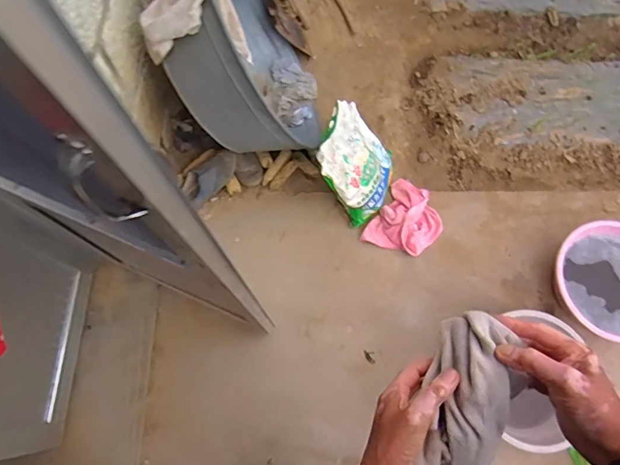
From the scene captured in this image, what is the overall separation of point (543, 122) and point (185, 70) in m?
1.281

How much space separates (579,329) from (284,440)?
0.931 m

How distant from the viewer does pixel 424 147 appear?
162.7 cm

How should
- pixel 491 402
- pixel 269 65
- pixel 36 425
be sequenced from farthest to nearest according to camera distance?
1. pixel 269 65
2. pixel 36 425
3. pixel 491 402

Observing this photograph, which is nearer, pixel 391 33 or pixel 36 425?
pixel 36 425

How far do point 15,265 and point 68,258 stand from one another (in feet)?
0.502

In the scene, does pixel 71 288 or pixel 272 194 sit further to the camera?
pixel 272 194

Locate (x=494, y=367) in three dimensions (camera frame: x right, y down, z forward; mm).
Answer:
(195, 143, 462)

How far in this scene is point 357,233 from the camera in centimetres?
150.8

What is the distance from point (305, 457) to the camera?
129.0 centimetres

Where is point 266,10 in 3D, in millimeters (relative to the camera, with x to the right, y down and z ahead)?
(-147, -764, 1565)

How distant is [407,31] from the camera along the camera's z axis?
6.034ft

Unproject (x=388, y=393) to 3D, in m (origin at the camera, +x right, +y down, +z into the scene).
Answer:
(0.088, 0.178, 0.493)

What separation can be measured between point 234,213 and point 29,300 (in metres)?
0.612

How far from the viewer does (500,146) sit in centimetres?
162.3

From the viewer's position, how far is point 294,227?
1527 mm

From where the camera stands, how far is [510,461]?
4.246 ft

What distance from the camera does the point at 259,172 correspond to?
5.085 feet

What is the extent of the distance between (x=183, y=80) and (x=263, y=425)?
990 millimetres

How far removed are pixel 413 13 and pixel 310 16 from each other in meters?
0.447

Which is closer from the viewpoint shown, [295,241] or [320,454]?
[320,454]

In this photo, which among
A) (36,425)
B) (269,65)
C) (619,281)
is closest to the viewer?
(36,425)

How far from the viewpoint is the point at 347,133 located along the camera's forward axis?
1.339 m
